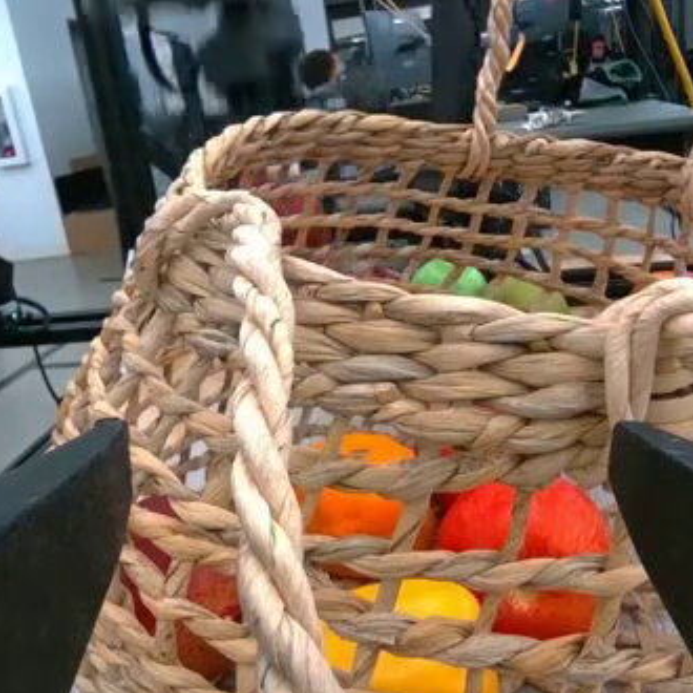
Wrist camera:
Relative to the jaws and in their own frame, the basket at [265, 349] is 2.0 cm left, 0.8 cm up and 2.0 cm forward.
